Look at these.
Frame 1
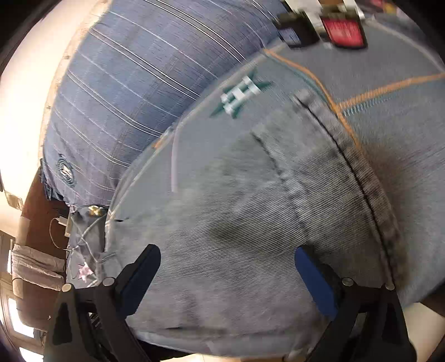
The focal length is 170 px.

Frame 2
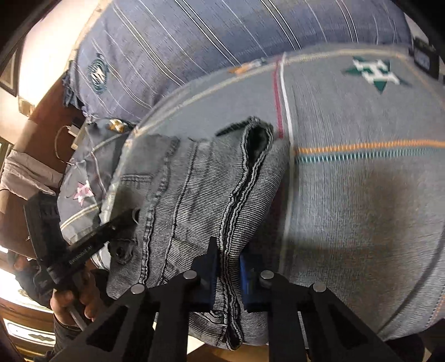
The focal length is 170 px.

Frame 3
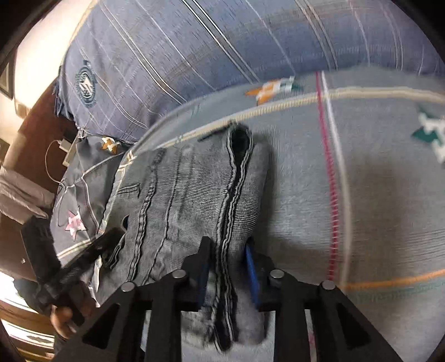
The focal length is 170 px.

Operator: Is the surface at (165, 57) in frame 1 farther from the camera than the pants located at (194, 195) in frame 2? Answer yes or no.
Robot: Yes
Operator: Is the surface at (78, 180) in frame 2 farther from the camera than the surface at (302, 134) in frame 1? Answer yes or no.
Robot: Yes
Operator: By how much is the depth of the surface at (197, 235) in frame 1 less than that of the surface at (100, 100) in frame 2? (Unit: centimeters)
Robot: 30.4
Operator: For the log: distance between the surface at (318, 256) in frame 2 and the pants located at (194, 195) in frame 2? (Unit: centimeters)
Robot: 10.5
